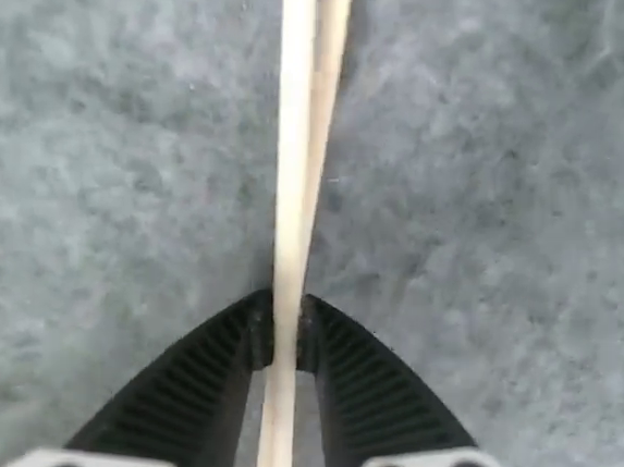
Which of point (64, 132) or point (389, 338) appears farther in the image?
point (389, 338)

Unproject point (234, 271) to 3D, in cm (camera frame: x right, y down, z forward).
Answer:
(-1.9, 0.9, 12.0)

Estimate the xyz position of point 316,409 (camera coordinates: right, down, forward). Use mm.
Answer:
(1, 48, 133)

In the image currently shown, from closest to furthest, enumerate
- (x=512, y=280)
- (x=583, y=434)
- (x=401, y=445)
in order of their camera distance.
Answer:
1. (x=401, y=445)
2. (x=512, y=280)
3. (x=583, y=434)

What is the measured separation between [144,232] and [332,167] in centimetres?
4.6

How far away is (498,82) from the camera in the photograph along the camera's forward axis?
0.11 meters

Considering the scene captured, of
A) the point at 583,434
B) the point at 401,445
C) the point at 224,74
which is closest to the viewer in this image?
the point at 401,445

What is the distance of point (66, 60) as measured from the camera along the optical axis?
100mm

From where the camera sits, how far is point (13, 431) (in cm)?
13.2

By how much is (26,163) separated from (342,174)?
69 millimetres

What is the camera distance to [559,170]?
118 millimetres

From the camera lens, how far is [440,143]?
11.3cm

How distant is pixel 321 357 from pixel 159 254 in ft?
0.15

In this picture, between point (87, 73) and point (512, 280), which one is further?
point (512, 280)

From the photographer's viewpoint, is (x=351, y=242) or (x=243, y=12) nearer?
(x=243, y=12)

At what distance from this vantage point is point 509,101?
11.1cm

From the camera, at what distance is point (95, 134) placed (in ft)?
0.35

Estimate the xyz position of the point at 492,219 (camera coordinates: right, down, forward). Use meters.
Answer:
(0.045, -0.004, 0.121)

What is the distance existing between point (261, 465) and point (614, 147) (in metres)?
0.12

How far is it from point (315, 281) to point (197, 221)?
1.26 inches

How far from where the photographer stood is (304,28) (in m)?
0.10

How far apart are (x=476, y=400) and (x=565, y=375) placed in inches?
1.05

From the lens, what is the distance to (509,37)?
10.6cm
